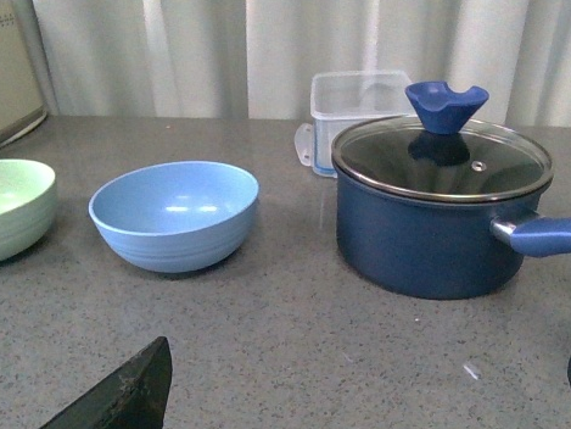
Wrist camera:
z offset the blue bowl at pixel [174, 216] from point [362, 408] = 0.187 meters
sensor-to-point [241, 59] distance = 0.750 meters
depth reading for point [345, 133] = 0.416 meters
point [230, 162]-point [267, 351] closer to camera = Point [267, 351]
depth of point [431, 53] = 0.710 meters
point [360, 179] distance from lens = 0.340 meters
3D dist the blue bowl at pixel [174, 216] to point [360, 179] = 0.197 meters
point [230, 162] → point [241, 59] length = 0.216 meters
